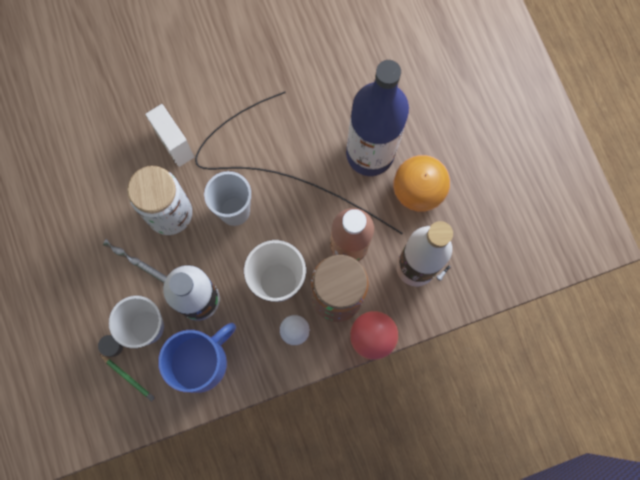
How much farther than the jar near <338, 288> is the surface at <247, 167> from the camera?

About 187mm.

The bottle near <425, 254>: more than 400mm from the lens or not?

Yes.

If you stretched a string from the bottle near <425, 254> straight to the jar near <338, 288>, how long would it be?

About 121mm.

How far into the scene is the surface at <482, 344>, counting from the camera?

About 1837mm.

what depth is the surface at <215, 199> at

About 1135mm.

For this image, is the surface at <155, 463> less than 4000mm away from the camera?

Yes.

